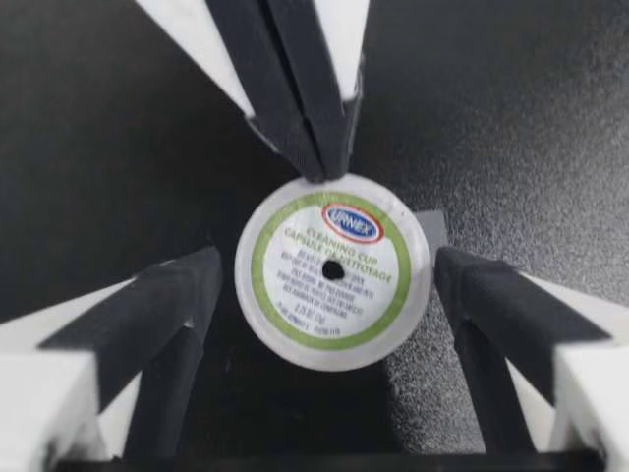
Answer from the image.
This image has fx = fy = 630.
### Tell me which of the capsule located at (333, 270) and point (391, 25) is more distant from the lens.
Point (391, 25).

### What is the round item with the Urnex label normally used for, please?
Cleaning a coffee machine

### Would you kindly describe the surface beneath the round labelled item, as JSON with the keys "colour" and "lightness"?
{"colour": "black or grey", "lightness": "dark"}

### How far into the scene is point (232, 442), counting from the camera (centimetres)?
18.3 centimeters.

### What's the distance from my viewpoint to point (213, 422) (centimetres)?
18.4 centimeters.

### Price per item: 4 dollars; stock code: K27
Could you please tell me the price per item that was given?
4 dollars

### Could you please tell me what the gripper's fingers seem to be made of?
The gripper's fingers seem to be made of black and white plastic.

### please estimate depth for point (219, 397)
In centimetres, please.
18.5 centimeters.

